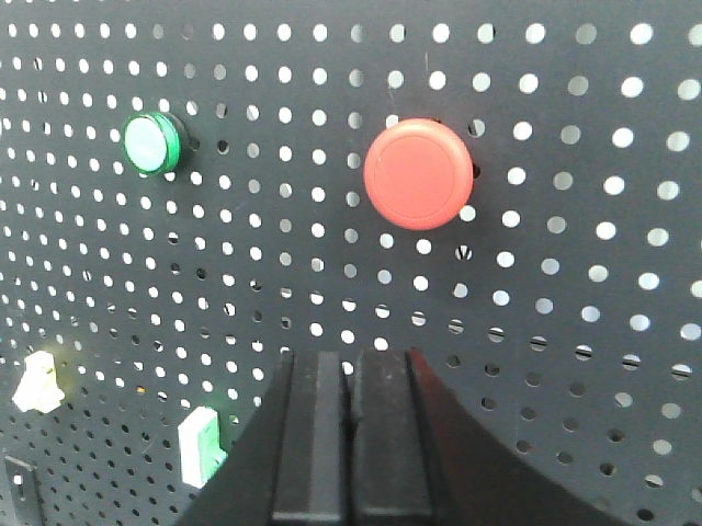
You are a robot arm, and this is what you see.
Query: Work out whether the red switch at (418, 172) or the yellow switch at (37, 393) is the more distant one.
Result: The yellow switch.
